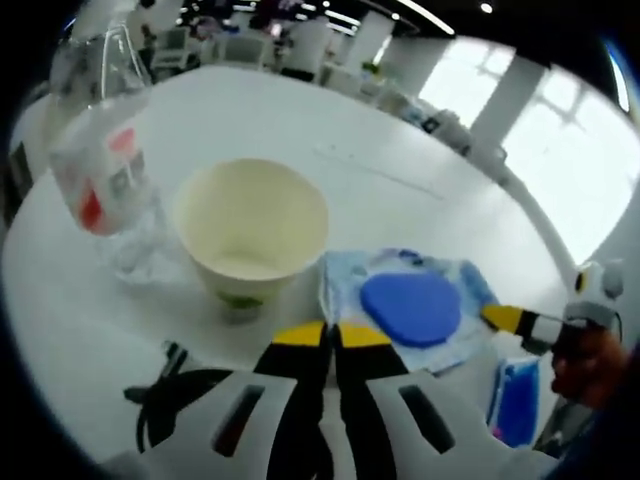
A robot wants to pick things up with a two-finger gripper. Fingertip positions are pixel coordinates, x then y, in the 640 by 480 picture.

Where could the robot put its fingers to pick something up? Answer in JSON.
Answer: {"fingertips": [[174, 247], [320, 265]]}

